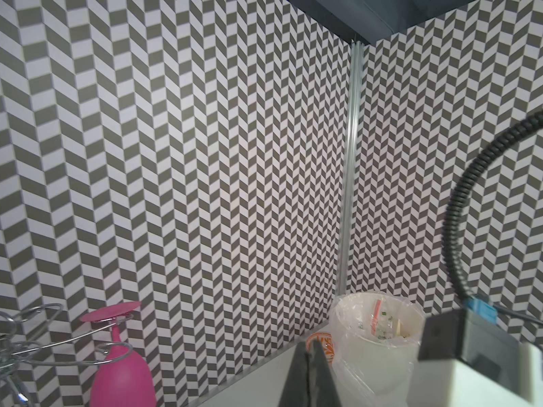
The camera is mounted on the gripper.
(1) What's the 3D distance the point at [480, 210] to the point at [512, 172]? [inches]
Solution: My estimate is 3.8 inches.
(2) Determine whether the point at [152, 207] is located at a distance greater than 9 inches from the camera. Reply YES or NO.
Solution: YES
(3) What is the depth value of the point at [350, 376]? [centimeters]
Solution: The camera is 38.6 centimeters from the point at [350, 376].
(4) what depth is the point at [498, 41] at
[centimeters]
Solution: Estimated at 46.7 centimeters.
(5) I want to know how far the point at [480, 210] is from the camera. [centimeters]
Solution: It's roughly 49.5 centimeters from the lens.
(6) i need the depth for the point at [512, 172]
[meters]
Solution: 0.450 meters from the camera.
